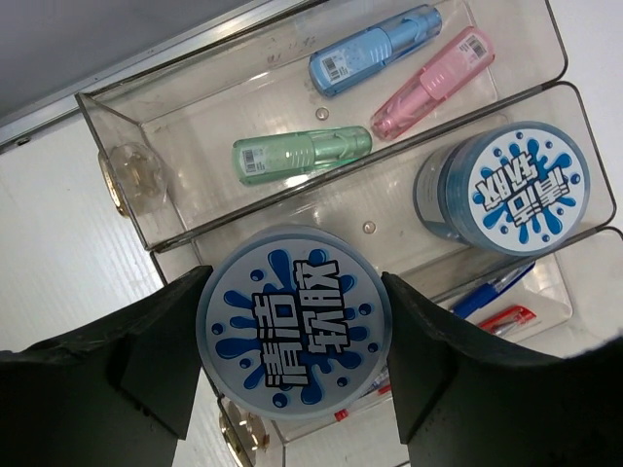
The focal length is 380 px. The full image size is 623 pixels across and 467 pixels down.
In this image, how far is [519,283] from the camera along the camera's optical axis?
0.842 feet

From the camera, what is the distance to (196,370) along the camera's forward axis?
0.125 metres

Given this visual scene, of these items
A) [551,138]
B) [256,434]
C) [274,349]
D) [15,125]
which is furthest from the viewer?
[15,125]

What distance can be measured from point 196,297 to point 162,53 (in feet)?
0.650

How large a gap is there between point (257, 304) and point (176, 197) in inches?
5.92

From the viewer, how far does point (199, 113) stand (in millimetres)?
238

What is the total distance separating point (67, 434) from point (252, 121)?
0.206 meters

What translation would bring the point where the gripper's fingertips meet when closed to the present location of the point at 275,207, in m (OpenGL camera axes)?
(-0.017, 0.035, -0.096)

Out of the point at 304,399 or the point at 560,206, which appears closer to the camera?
the point at 304,399

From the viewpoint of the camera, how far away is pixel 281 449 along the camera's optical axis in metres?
0.259

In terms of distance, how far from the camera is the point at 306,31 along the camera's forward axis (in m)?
0.234

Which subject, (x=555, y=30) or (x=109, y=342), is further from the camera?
(x=555, y=30)

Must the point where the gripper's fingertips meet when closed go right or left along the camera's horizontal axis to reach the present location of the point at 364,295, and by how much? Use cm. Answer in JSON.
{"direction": "right", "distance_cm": 2.2}

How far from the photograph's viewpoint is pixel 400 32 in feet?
0.745

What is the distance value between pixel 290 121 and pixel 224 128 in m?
0.042

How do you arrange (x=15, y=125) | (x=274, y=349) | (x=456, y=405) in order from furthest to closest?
(x=15, y=125)
(x=274, y=349)
(x=456, y=405)

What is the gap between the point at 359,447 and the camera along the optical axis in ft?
0.861

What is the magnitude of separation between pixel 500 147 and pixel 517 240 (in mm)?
45

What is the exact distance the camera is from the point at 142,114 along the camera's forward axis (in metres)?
0.229

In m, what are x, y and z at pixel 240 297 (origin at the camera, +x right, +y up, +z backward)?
(-0.021, -0.018, -0.116)

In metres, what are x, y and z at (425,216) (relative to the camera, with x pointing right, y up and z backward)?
(0.071, 0.013, -0.236)

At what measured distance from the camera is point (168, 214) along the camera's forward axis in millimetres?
226

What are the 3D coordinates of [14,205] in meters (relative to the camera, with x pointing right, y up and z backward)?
(-0.188, 0.020, -0.238)

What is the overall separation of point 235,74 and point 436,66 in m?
0.123

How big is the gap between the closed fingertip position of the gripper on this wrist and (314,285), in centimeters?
3.4

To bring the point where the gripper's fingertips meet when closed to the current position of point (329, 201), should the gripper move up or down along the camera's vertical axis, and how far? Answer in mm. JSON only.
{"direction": "up", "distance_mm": 39}
